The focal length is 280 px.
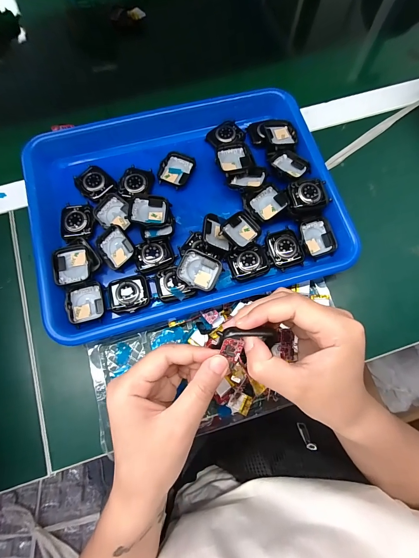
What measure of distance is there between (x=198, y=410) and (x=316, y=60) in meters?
2.019

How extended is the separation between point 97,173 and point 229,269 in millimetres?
191

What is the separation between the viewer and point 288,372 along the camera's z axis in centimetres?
18.5

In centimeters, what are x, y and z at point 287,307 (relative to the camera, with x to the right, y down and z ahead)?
(5.2, 1.9, 18.5)

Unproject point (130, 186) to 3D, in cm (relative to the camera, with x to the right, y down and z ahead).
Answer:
(-9.2, -10.6, 32.3)

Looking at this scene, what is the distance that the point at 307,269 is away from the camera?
0.304 m

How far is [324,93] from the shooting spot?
161.7 cm

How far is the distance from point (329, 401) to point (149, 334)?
0.186m

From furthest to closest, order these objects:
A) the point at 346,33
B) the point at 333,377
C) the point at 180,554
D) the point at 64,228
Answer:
the point at 346,33 → the point at 64,228 → the point at 180,554 → the point at 333,377

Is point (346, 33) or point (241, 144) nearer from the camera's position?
point (241, 144)

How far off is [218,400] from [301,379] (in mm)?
120

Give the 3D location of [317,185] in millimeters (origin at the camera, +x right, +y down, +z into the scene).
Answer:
(118, -103, 307)

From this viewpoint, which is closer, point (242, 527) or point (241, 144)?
point (242, 527)

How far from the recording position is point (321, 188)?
306 millimetres

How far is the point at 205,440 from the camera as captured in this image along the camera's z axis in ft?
1.322

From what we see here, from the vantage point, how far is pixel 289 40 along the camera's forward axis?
1667 millimetres

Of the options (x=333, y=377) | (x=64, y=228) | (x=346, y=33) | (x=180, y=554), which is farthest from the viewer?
(x=346, y=33)

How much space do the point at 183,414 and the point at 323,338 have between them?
104 millimetres

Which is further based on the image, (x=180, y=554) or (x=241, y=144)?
(x=241, y=144)

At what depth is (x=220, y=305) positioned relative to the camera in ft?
0.966

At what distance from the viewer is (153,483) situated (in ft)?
0.580

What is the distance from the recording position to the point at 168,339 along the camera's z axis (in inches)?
11.78

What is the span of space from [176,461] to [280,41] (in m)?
2.288
